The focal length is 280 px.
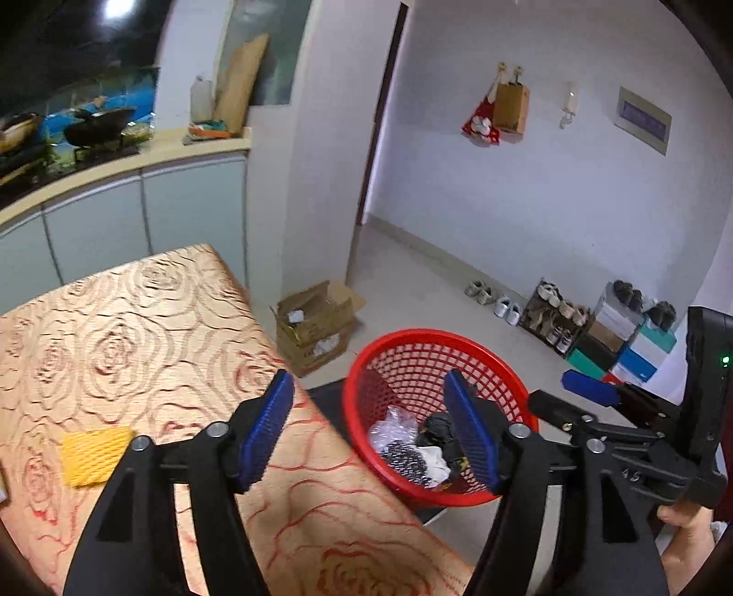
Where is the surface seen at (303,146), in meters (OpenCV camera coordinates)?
(-0.177, -0.445, 0.695)

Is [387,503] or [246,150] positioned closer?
[387,503]

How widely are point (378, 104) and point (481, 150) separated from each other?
33.88 inches

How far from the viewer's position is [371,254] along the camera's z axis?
196.5 cm

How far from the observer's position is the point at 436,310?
5.128ft

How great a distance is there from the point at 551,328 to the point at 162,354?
1786mm

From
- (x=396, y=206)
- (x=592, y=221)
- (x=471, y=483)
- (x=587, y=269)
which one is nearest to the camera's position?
(x=471, y=483)

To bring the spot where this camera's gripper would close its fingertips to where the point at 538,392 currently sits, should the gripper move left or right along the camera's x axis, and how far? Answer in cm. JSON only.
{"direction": "right", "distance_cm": 11.4}

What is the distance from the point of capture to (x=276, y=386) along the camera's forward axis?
98mm

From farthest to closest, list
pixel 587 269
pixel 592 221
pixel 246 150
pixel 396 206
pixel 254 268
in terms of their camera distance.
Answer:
1. pixel 396 206
2. pixel 587 269
3. pixel 592 221
4. pixel 254 268
5. pixel 246 150

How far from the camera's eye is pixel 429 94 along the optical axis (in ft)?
5.23

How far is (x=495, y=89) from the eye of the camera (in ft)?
4.11

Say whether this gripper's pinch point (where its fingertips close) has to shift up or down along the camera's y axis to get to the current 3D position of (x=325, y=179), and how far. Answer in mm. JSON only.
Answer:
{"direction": "up", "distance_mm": 430}

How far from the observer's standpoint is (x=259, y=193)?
852 mm

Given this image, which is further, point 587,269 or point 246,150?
point 587,269

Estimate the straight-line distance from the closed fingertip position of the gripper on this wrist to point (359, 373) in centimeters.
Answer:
13.4

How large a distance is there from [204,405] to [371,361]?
0.558 feet

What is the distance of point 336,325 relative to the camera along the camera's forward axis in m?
1.04

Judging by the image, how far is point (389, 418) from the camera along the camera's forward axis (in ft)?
1.20

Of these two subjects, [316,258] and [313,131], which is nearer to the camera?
[313,131]

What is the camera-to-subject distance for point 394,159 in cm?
202.1

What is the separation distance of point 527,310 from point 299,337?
136.7cm

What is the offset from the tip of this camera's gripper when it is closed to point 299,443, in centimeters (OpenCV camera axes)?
(-4.9, 6.7, 5.6)

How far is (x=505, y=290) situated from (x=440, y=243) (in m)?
0.61

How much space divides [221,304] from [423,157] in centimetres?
199.3

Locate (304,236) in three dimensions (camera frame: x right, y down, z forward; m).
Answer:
(-0.203, -0.226, 0.905)

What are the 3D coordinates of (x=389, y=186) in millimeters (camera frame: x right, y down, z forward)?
(191, -966, 2162)
